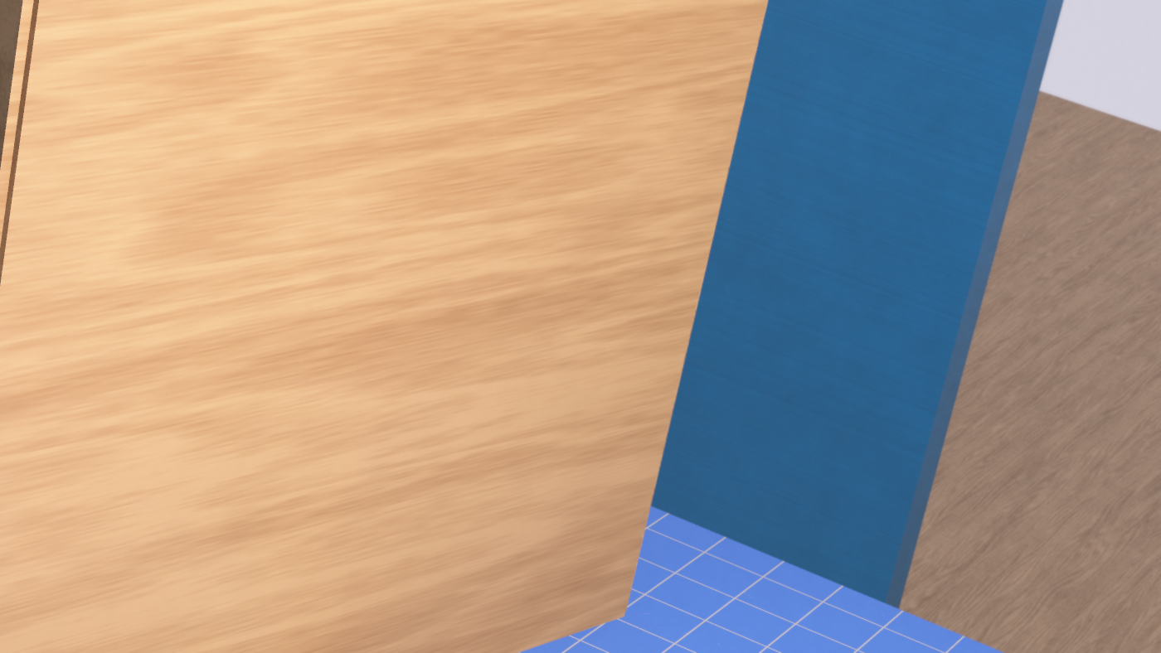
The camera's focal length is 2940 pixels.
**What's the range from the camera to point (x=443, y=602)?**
Its depth is about 5.4 feet.

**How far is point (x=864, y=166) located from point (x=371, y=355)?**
I get 4.5 feet.

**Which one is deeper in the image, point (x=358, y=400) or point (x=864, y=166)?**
The more distant is point (x=864, y=166).

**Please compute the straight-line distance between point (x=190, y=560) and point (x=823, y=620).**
That's roughly 1.7 feet.

